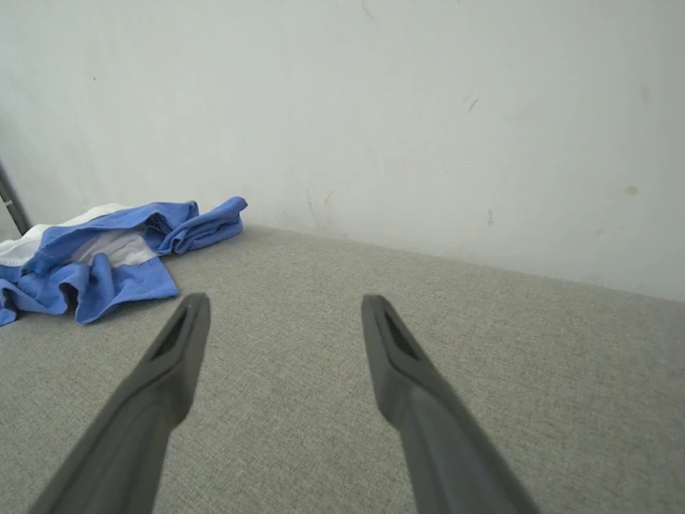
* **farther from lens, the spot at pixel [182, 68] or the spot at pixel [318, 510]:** The spot at pixel [182, 68].
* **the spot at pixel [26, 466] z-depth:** 21.4 centimeters.
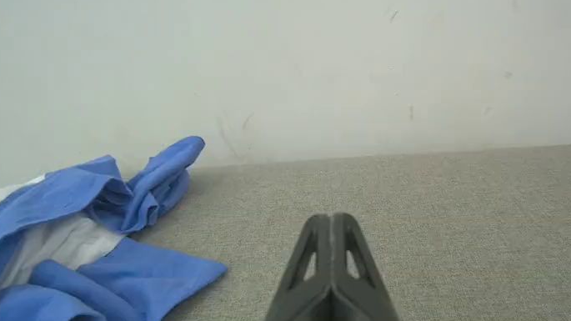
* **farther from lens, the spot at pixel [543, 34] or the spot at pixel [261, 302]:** The spot at pixel [543, 34].
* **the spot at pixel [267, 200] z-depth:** 39.1 centimeters.
